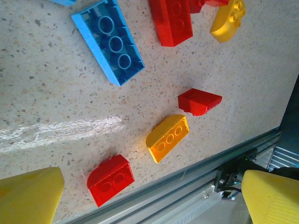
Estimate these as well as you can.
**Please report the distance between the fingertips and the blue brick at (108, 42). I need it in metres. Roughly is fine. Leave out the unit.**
0.11

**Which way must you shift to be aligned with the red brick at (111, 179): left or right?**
left

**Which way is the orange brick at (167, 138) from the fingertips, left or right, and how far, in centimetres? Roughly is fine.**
right 2

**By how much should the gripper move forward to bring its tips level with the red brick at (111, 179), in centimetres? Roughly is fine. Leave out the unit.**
7

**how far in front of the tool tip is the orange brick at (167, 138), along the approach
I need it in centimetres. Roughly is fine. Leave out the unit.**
12

